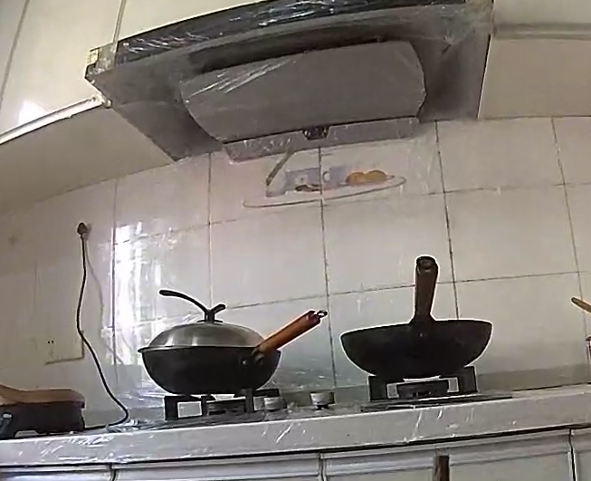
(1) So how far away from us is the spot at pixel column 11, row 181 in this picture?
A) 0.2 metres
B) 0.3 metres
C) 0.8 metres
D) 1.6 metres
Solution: D
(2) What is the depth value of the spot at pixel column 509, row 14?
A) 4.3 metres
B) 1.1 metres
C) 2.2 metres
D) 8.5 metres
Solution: B
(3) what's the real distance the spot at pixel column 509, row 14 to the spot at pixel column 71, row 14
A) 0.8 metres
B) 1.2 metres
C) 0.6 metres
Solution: B
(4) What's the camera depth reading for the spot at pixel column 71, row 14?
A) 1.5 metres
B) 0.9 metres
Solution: A
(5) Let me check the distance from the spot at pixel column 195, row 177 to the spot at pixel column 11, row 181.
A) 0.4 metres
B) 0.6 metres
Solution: B
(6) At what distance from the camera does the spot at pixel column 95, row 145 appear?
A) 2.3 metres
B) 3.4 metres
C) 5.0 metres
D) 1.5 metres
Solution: D
